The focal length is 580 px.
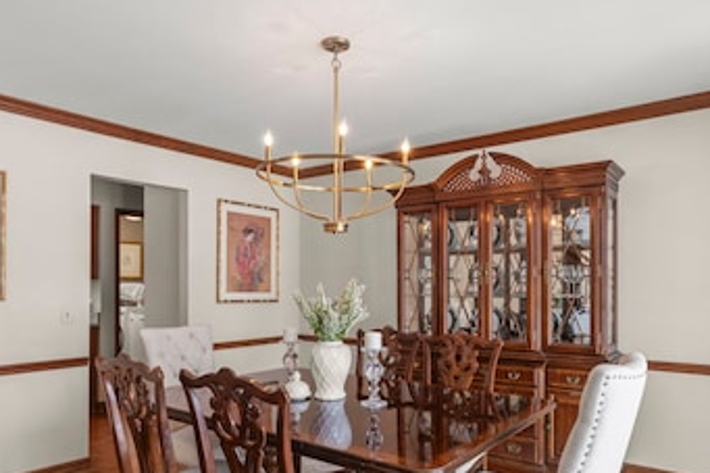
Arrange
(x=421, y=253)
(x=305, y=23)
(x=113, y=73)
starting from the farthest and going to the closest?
(x=421, y=253)
(x=113, y=73)
(x=305, y=23)

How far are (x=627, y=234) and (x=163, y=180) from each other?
11.1 ft

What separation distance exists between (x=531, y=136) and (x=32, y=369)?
3708mm

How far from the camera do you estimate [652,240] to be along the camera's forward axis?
362 centimetres

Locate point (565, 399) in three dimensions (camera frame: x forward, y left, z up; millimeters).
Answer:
(3444, -1316, -1019)

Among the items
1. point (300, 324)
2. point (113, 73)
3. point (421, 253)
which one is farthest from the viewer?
point (300, 324)

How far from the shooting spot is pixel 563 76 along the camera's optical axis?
125 inches

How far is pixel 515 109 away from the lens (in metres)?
3.76

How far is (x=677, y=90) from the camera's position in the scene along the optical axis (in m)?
3.40

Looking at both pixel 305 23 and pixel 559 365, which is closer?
pixel 305 23

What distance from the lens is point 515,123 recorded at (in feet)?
13.5

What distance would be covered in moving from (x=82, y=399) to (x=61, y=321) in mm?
554

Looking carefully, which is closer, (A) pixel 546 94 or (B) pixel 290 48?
(B) pixel 290 48

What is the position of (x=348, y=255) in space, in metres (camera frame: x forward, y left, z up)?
(5.17, 0.04, -0.19)

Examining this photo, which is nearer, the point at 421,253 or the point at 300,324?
the point at 421,253

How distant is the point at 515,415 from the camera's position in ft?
7.46

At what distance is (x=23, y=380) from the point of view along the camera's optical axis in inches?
145

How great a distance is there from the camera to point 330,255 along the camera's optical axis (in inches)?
209

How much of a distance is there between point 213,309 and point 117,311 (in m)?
1.71

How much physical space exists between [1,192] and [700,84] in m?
4.17

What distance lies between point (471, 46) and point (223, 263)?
2.86 m

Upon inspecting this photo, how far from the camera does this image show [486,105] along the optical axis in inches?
145

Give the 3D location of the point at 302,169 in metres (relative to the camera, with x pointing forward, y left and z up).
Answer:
(5.08, 0.43, 0.55)
